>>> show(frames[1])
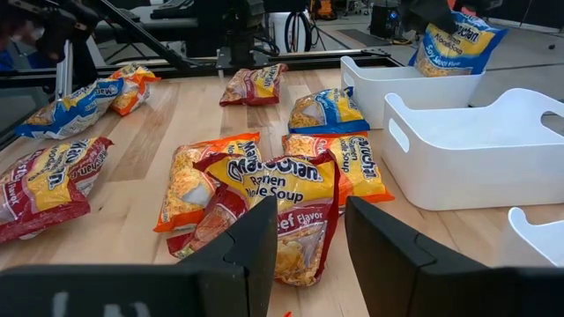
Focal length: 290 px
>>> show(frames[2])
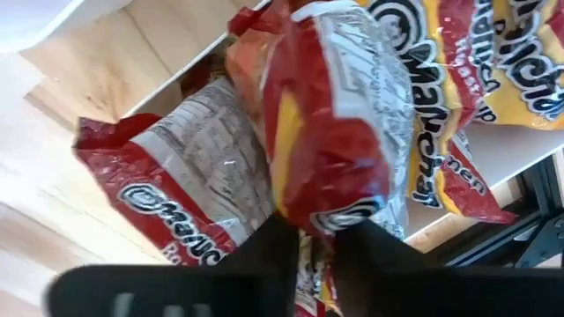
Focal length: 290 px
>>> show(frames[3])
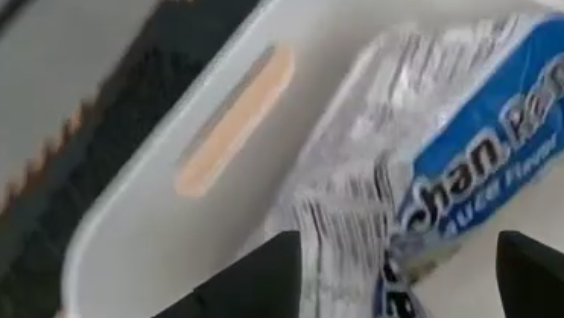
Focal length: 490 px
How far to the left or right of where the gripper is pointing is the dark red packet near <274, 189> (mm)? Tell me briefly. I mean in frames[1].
20 millimetres to the left, more or less.
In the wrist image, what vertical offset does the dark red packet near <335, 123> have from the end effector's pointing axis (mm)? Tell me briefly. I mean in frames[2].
Around 40 millimetres up, I think.
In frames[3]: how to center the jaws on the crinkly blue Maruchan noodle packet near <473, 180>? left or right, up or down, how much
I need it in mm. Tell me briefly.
20 millimetres to the right and 11 millimetres up, roughly.
